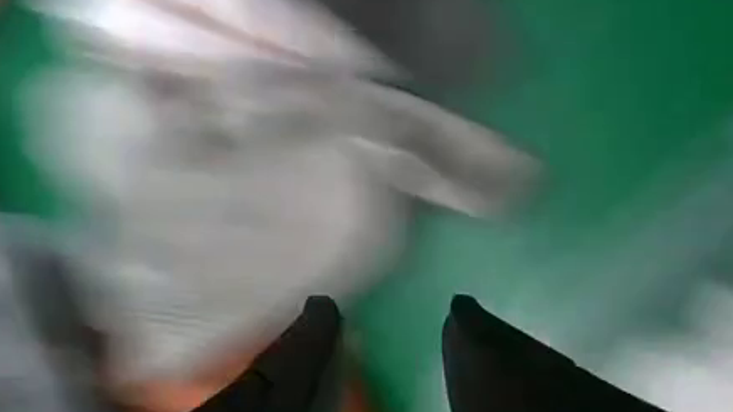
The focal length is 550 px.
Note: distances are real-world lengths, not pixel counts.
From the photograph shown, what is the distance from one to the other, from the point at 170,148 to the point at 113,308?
131 millimetres

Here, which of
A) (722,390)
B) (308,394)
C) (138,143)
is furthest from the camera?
(138,143)

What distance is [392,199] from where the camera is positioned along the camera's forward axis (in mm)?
357

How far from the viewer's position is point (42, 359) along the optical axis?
0.353 m

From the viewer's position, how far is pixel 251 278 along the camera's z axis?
357 millimetres

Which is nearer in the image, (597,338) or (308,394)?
(308,394)

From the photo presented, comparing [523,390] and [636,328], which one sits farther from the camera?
[636,328]

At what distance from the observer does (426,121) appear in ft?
1.145

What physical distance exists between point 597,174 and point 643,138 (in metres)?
0.029

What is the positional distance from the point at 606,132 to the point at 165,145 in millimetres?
296

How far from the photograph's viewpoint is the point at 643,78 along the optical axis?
0.306 metres

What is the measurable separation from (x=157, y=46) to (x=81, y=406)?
0.256 m

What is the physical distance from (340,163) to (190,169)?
115 mm

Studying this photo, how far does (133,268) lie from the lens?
39.9 cm

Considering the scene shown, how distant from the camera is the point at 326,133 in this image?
1.155ft

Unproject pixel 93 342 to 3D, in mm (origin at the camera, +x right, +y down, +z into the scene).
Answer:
(-206, 102, 394)

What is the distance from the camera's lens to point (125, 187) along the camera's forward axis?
41.2 centimetres

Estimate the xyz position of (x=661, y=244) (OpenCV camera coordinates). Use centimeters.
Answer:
(15.6, 2.1, 29.4)

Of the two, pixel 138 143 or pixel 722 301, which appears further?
pixel 138 143

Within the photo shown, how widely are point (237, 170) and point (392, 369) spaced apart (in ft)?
0.555

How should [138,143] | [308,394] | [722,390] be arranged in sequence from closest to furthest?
[308,394], [722,390], [138,143]

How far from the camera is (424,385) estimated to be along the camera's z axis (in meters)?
0.351

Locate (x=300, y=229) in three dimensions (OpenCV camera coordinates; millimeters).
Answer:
(-44, 16, 357)
